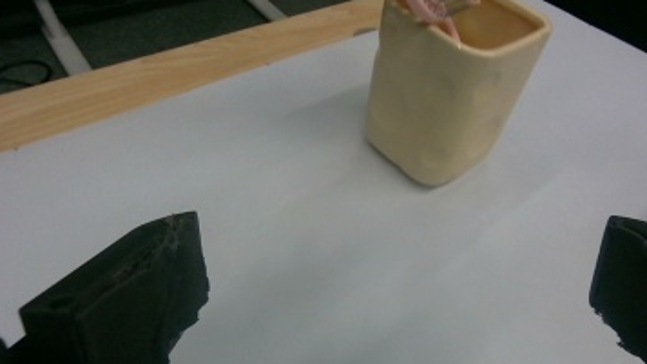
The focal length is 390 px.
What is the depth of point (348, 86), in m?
0.357
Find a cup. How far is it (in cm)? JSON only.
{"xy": [448, 89], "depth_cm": 22.1}
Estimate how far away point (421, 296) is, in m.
0.235
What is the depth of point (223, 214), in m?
0.253
